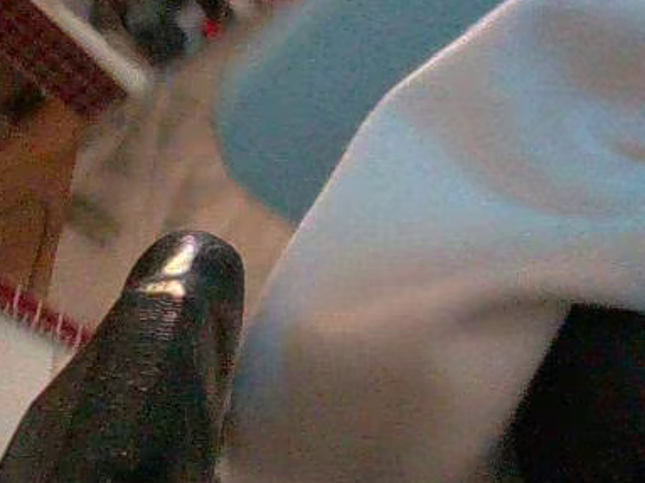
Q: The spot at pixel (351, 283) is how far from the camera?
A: approximately 7.8 centimeters
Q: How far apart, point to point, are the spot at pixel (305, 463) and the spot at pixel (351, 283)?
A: approximately 2.3 centimeters
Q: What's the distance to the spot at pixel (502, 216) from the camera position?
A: approximately 7.2 centimeters
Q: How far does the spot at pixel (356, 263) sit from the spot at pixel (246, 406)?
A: approximately 2.3 centimeters
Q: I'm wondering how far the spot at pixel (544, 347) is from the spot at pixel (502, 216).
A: approximately 1.4 centimeters
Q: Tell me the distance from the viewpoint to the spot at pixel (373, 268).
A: approximately 7.7 centimeters
